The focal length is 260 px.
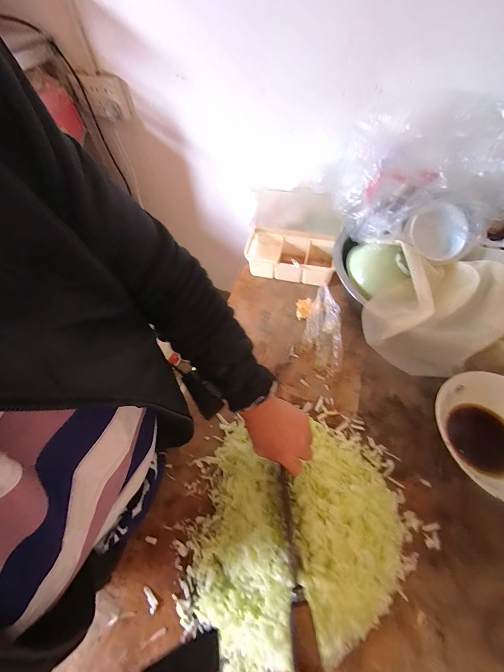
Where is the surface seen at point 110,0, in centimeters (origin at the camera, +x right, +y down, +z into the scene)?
(-30.2, -71.6, 56.0)

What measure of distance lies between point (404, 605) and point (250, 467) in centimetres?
26.6

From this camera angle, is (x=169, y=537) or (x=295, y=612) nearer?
(x=295, y=612)

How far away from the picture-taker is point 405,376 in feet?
1.69

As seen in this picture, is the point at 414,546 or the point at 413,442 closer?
the point at 414,546

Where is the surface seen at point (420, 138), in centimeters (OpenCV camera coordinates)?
(29.4, -34.5, 45.8)

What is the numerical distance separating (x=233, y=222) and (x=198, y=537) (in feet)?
2.75

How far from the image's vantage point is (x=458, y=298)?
466 millimetres

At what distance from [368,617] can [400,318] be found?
409 millimetres

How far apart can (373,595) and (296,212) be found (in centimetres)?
69.8

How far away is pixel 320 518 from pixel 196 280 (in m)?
0.36

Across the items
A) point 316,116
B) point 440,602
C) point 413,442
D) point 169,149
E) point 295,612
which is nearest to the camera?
point 295,612

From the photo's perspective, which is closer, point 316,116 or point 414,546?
point 414,546

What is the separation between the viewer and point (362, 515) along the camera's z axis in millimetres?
370

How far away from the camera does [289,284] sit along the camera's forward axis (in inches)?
24.98

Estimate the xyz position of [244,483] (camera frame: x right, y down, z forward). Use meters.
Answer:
(-0.011, 0.214, 0.381)

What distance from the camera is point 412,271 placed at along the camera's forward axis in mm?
486

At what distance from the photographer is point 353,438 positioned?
0.45 m

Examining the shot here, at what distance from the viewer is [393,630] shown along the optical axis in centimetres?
33.8

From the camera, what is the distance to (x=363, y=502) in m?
0.38

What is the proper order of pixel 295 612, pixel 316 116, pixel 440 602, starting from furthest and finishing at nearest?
pixel 316 116 → pixel 440 602 → pixel 295 612

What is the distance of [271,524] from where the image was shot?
350 millimetres

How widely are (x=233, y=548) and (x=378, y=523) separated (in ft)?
0.68
